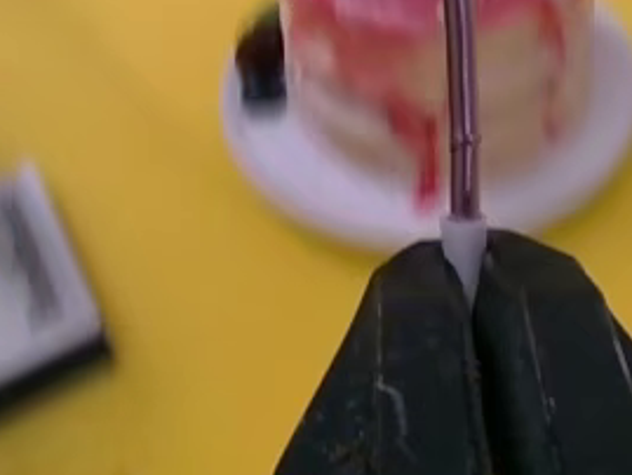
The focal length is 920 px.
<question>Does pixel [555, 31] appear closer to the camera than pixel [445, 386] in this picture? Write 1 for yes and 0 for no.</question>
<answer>0</answer>
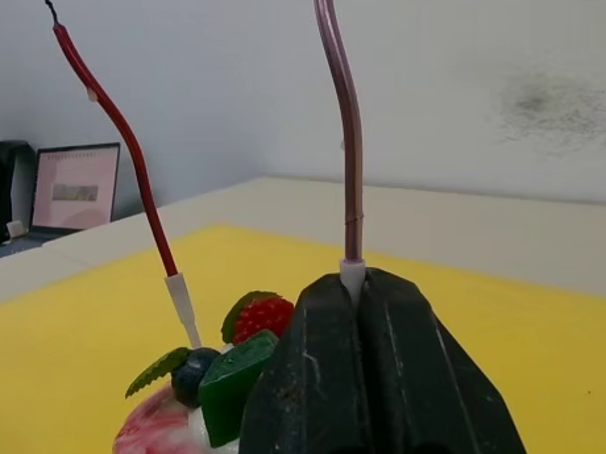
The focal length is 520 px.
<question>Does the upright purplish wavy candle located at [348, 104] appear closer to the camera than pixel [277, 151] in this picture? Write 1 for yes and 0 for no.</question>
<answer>1</answer>
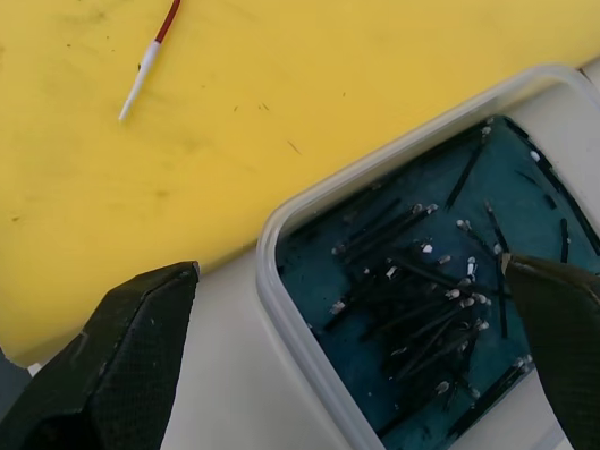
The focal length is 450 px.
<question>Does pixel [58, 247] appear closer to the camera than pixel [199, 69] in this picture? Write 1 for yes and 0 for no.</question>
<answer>1</answer>
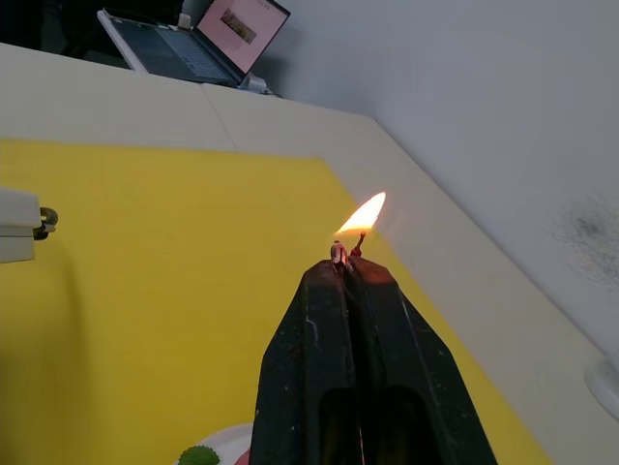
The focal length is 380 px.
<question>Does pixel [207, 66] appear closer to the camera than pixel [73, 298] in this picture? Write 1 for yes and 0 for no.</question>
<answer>0</answer>
